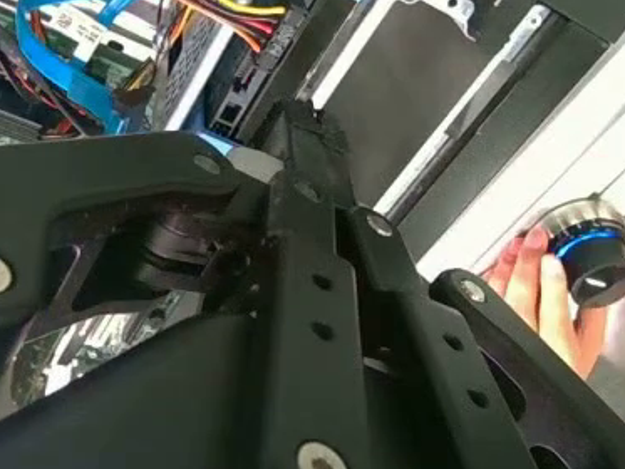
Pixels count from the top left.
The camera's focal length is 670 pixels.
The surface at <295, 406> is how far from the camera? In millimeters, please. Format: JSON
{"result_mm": 69}
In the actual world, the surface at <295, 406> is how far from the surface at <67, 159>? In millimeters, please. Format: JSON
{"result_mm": 48}
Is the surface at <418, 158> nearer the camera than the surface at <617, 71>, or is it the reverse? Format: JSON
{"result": "surface at <418, 158>"}
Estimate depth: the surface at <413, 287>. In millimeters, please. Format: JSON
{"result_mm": 113}
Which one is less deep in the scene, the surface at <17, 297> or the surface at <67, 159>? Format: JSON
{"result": "surface at <17, 297>"}
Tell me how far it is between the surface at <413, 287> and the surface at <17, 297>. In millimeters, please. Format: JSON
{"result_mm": 65}
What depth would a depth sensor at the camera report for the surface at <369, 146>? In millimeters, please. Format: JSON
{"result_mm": 310}
